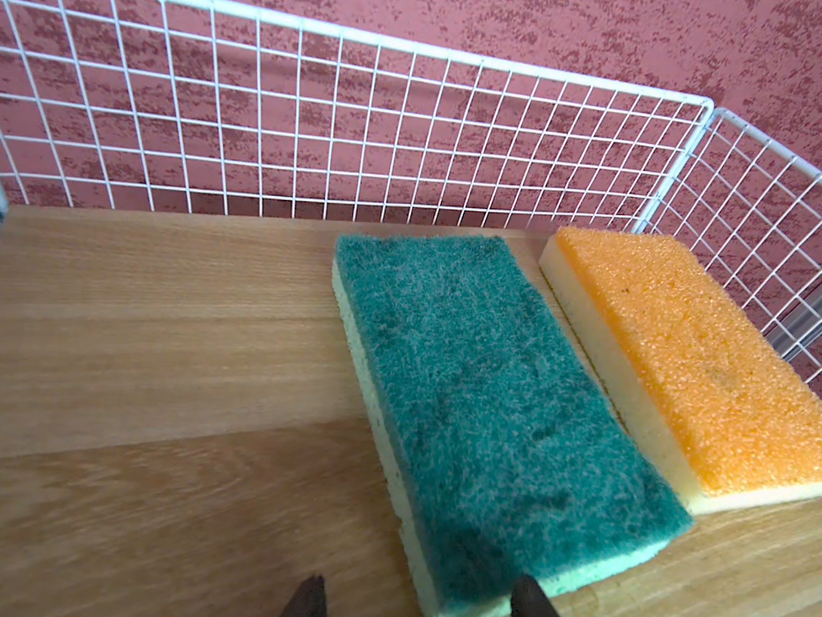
Input: If the dark green sponge at x=491, y=418 and the orange-topped sponge at x=699, y=362 traded places, would the orange-topped sponge at x=699, y=362 end up to the right or left of the dark green sponge at x=491, y=418?
Output: Left
Input: Moving a pointer leftward across the image, is the dark green sponge at x=491, y=418 reached after the orange-topped sponge at x=699, y=362?
Output: Yes
